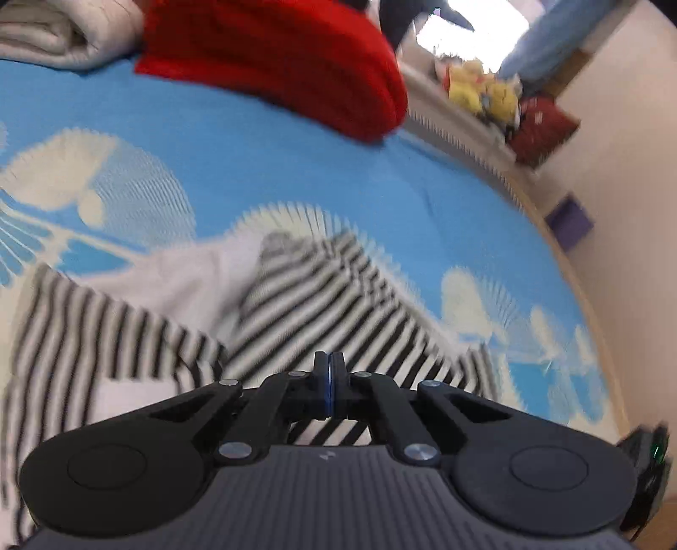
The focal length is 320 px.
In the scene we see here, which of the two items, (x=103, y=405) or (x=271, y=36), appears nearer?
(x=103, y=405)

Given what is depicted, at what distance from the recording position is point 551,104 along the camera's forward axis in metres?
1.12

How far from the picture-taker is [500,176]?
128.8cm

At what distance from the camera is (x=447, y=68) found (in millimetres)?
1207

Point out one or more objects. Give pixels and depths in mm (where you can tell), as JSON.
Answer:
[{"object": "black-and-white striped garment", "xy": [330, 305]}, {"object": "folded red garment", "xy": [287, 59], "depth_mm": 482}]

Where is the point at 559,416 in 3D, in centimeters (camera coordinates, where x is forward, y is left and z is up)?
(42.6, -41.8, -24.3)

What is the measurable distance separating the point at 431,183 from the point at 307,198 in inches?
15.98

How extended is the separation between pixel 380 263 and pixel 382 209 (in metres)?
0.13

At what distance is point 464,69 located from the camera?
1097 millimetres

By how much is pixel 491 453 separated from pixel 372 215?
43.9 centimetres

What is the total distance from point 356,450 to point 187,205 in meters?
0.31

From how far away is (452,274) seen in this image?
48.6 centimetres

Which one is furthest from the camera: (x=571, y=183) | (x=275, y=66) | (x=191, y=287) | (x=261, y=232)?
(x=571, y=183)

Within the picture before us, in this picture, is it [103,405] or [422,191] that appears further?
[422,191]

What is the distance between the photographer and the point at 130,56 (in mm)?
424

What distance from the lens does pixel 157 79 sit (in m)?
0.42

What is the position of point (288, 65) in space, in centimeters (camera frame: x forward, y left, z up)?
(49.6, 8.1, 41.7)

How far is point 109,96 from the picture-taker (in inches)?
13.10
